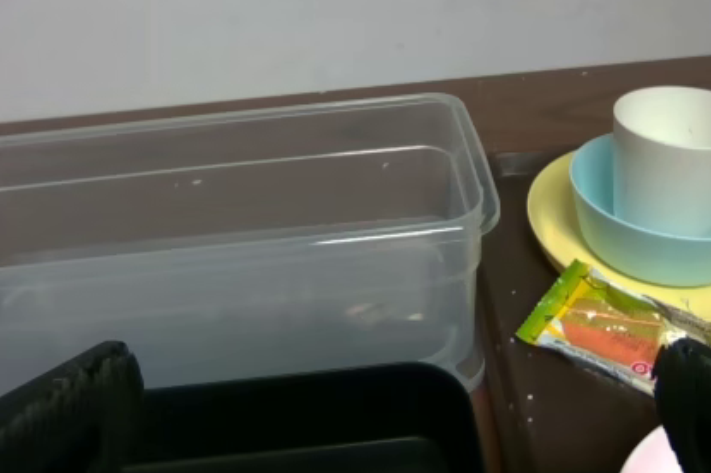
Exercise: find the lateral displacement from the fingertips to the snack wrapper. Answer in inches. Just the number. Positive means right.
+4.2
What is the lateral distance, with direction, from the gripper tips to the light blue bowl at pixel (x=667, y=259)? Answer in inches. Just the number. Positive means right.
+5.8
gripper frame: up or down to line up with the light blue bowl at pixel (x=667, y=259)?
down
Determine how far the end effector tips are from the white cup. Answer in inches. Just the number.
11.6
